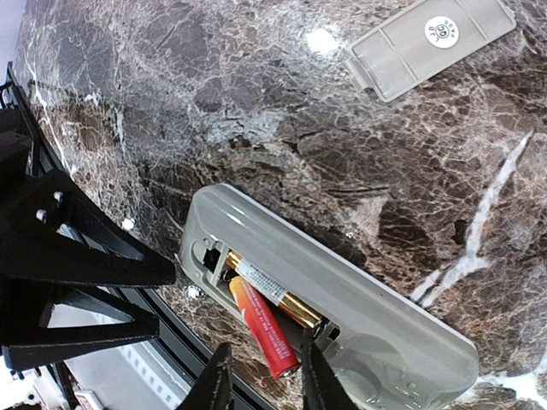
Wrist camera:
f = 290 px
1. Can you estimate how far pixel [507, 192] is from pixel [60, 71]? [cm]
Around 33.0 centimetres
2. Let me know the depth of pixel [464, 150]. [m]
Around 0.077 metres
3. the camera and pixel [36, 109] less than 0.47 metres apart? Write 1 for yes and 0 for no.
1
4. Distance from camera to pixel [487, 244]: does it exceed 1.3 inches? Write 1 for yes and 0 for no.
1
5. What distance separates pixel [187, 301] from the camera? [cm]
Around 16.3 centimetres
